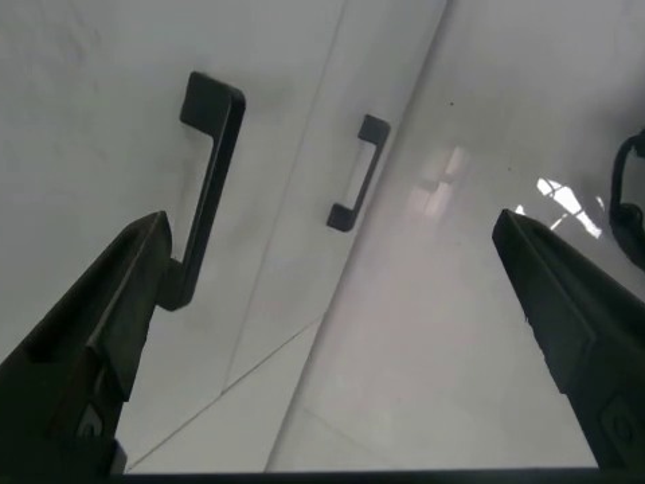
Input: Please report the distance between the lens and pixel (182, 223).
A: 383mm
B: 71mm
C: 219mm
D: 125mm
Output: C
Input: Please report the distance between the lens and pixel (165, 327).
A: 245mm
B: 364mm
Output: A
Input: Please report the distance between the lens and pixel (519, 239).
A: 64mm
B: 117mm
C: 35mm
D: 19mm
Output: B
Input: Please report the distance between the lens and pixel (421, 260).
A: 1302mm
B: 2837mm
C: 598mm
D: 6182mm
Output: C
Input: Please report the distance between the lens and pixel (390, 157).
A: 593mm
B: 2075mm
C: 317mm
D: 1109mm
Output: A
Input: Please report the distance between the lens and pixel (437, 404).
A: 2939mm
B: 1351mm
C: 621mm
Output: C
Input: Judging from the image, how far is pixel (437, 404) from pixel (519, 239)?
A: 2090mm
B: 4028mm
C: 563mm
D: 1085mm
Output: C
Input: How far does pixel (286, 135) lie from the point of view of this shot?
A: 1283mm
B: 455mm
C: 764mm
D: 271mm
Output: D
